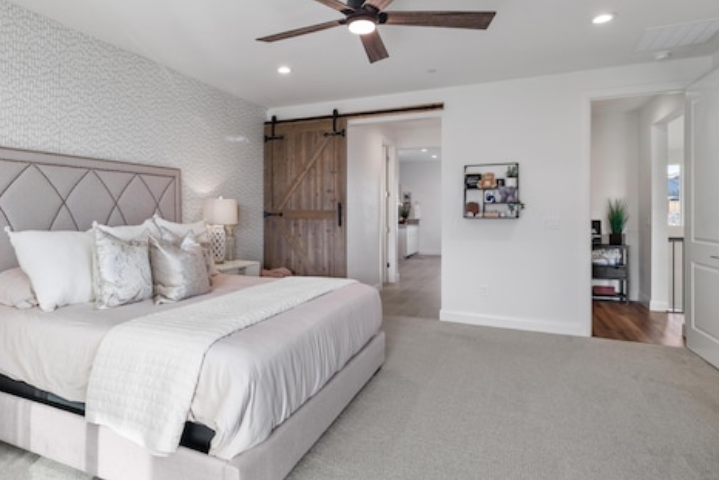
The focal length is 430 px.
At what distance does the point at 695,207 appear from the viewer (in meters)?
3.85

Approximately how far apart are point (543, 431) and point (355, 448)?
108 centimetres

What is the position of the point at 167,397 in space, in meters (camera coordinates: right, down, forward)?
(-0.77, 0.62, 1.68)

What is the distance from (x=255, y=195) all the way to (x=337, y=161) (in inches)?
46.0

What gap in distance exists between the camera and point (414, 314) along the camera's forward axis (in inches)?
208

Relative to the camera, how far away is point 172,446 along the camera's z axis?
5.38 feet

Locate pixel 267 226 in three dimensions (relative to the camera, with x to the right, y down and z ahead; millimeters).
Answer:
(-1261, -198, 5730)

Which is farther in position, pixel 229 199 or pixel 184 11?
pixel 229 199

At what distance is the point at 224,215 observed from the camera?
4.41 meters

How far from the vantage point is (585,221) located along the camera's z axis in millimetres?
4460

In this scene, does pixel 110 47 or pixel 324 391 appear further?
pixel 110 47

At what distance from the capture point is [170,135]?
3.99m

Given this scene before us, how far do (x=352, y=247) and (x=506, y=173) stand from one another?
209 cm

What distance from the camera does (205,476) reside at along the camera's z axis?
1656mm

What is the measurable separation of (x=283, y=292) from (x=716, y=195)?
11.1ft

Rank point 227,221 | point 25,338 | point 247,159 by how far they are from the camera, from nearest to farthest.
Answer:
1. point 25,338
2. point 227,221
3. point 247,159

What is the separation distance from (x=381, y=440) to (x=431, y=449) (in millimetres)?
258

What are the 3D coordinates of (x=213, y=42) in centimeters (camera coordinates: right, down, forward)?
(-119, -160, 331)

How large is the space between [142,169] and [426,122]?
155 inches

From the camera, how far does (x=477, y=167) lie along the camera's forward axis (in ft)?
15.7

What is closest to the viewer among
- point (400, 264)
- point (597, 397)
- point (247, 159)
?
point (597, 397)

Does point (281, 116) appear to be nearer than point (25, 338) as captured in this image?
No

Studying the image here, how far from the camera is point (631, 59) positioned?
4040mm
